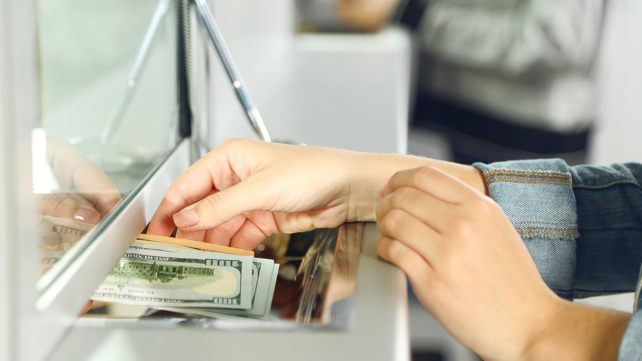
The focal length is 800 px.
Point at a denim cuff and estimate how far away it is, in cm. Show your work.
Position in the image: (539, 213)
Edges: (515, 161), (573, 294)
Span in the image = √((573 - 515)² + (294 - 161)²) = 145 px
True span ≈ 11.0 cm
Distance = focal length · true span / span in the image = 800 · 11.0 / 145 = 60.7 cm
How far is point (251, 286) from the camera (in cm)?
53.9
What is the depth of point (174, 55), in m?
0.707
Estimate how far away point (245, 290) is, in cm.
53.5
